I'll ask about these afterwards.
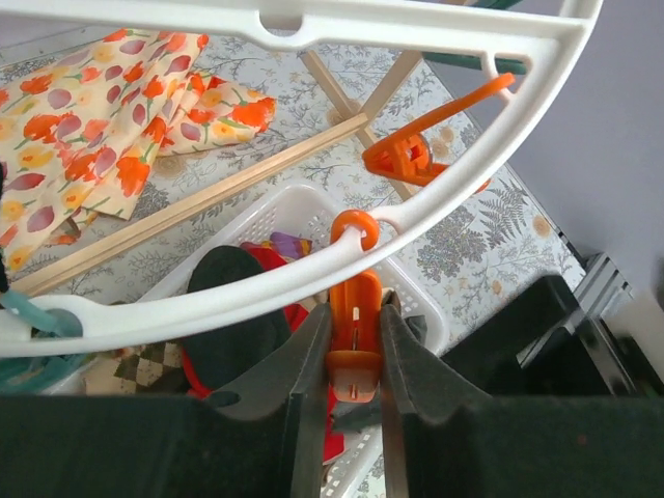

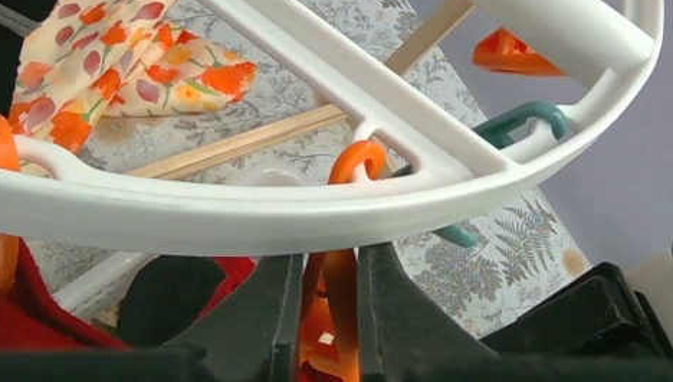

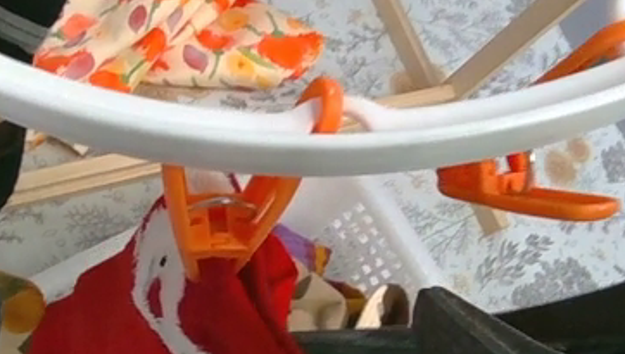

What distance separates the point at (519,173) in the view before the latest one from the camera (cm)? That's 12 centimeters.
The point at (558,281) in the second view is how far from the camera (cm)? It's about 83 centimeters away.
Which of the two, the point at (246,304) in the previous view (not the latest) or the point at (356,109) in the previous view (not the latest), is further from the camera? The farther one is the point at (356,109) in the previous view (not the latest).
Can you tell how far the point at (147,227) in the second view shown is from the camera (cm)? Around 10 centimeters.
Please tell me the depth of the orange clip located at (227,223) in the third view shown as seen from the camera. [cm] I'd say 17 centimeters.
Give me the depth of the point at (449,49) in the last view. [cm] Maybe 80 centimeters.
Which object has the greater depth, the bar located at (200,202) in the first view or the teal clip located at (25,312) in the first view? The farther one is the bar.
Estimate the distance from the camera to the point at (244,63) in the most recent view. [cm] The camera is 64 centimeters from the point at (244,63) in the most recent view.
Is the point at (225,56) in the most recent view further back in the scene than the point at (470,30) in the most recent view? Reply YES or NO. NO.
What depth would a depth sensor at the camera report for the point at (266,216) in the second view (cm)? 10 centimeters.
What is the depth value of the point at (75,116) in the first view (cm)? Approximately 50 centimeters.
